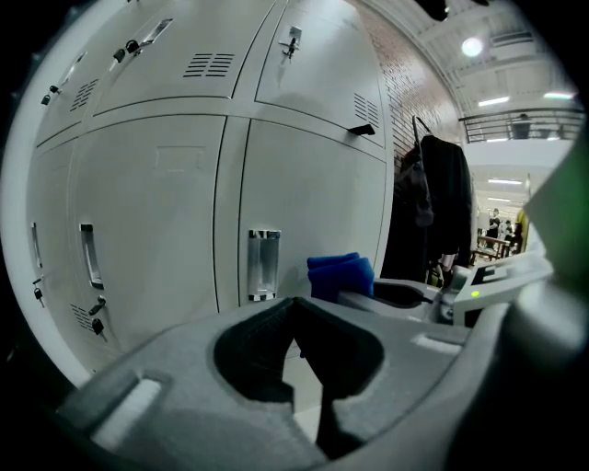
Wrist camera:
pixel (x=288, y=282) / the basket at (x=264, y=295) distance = not in this picture
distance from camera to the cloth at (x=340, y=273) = 15 centimetres
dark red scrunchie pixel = not visible
